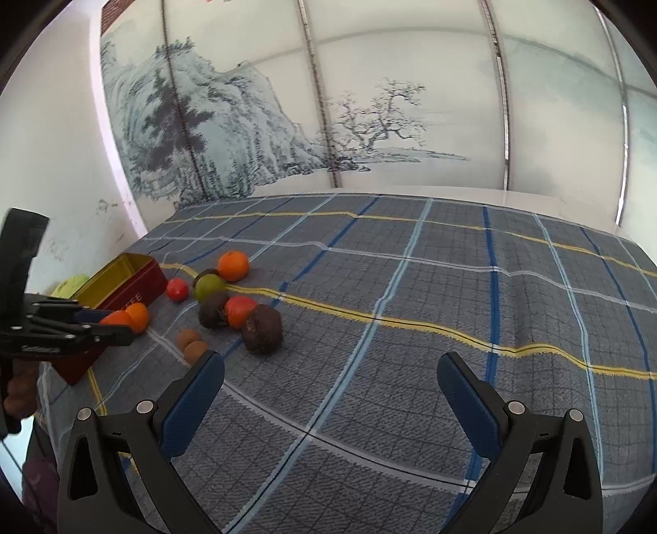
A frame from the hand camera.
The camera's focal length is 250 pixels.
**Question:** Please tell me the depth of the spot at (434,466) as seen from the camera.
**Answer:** Approximately 10.8 centimeters.

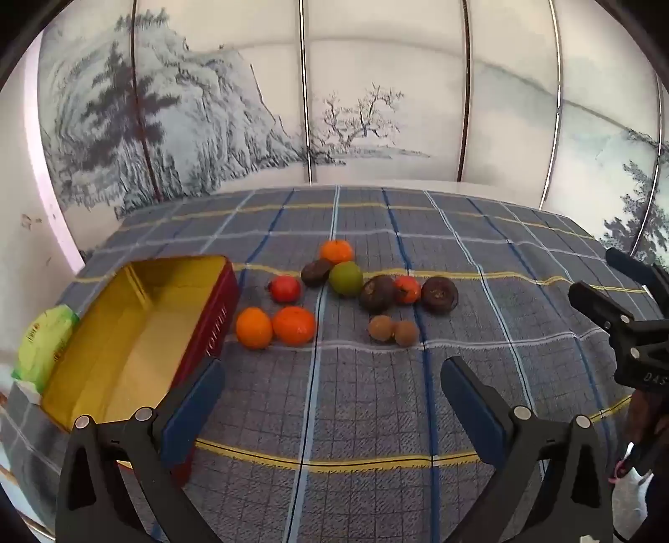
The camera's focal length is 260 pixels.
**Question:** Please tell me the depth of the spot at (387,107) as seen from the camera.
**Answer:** Approximately 61.3 centimeters.

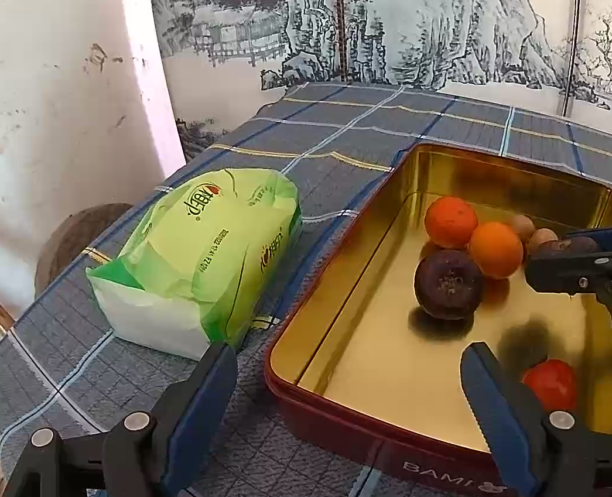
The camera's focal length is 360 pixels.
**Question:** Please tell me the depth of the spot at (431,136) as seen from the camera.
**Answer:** Approximately 41.8 centimeters.

